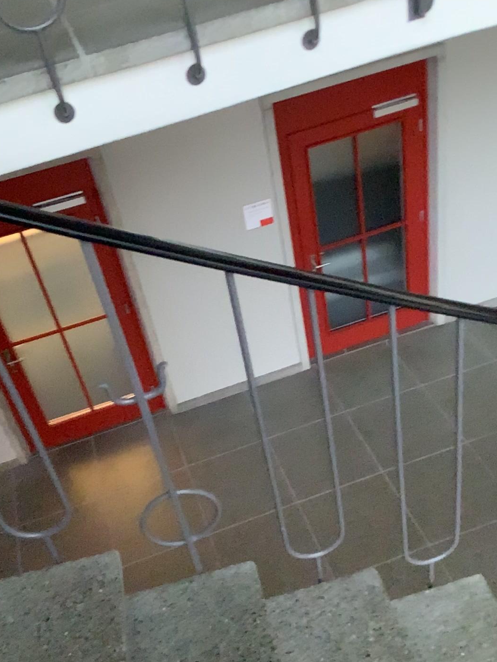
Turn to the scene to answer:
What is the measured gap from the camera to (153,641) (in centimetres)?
162

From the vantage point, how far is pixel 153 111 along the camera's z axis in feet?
5.85

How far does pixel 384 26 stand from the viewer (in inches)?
71.7

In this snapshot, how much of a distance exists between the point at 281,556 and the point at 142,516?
0.39 m

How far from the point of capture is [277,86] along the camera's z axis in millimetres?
1863

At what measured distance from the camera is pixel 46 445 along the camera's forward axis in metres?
1.44

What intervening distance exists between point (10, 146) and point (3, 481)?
2.47 ft

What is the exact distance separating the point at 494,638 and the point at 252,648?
27.5 inches

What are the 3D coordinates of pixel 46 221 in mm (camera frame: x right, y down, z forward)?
(-316, -171, 1167)

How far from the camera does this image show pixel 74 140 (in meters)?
1.75

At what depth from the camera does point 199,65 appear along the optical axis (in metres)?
1.75

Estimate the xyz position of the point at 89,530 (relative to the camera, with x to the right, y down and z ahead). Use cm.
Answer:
(-34, 43, 162)

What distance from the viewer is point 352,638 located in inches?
68.0

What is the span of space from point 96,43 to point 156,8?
0.87 ft

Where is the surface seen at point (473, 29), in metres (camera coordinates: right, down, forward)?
(0.57, -0.77, 1.92)

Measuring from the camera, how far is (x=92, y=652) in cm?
145
